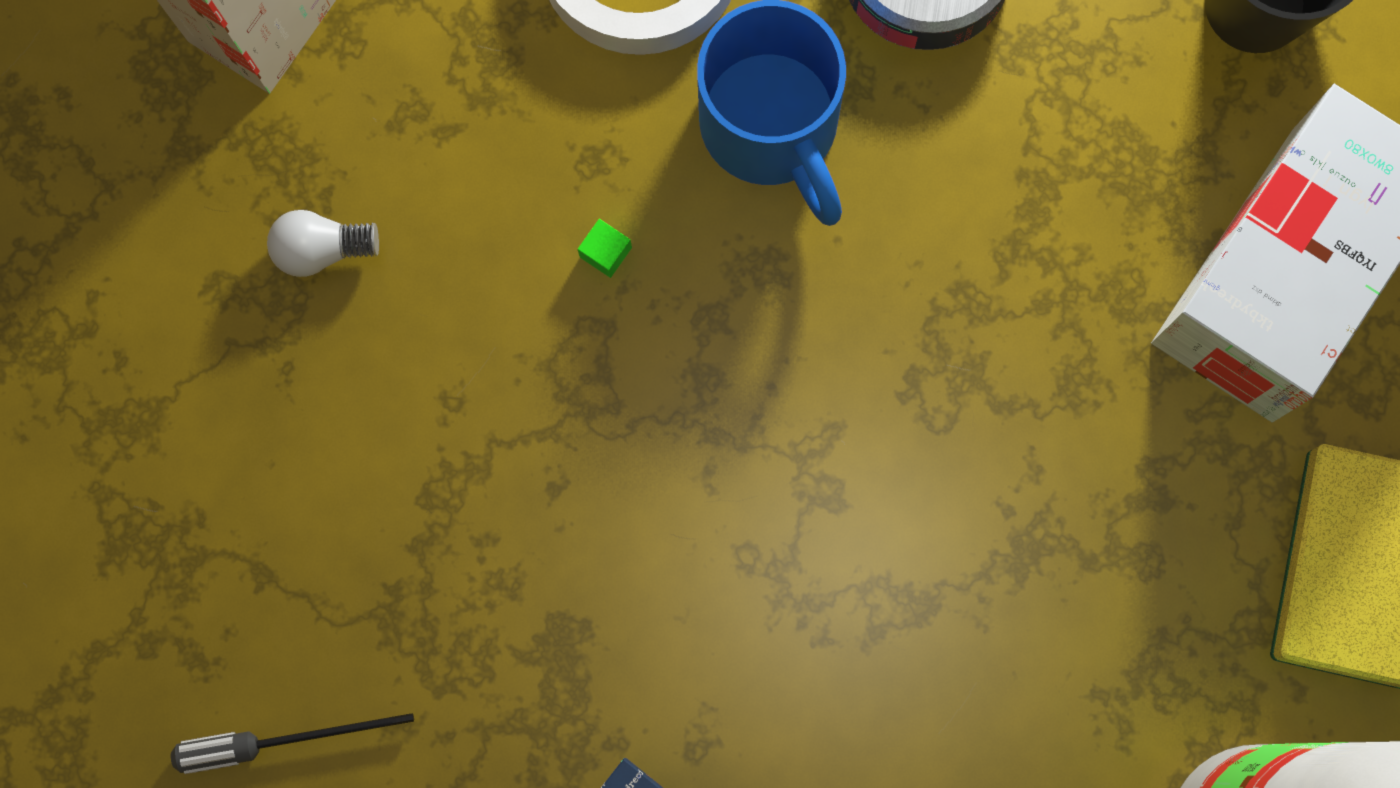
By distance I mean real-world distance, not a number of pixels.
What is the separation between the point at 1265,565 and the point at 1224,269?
0.153 meters

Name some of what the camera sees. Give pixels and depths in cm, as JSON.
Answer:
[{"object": "mug", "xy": [773, 95], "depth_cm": 108.2}, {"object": "screwdriver", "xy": [250, 745], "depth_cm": 102.3}]

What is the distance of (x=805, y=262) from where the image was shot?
1.072m

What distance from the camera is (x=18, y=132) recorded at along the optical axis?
3.568 ft

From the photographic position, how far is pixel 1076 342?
1.063 meters

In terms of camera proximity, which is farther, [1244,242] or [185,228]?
[185,228]

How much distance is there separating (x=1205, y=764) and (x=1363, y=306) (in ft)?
0.740

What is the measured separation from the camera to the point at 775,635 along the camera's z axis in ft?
3.418

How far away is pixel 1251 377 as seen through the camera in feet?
3.318

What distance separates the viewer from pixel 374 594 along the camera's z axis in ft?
3.436

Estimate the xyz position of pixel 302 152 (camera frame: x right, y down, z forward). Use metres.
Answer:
(-0.198, -0.121, 1.084)

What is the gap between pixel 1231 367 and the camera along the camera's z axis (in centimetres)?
101.7

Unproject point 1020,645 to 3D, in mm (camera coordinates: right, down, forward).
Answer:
(153, 120, 1040)

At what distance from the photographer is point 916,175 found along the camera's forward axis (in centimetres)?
107.8

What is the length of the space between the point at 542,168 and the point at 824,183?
154mm

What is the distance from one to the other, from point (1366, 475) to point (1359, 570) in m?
0.045

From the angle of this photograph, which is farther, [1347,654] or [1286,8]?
[1286,8]
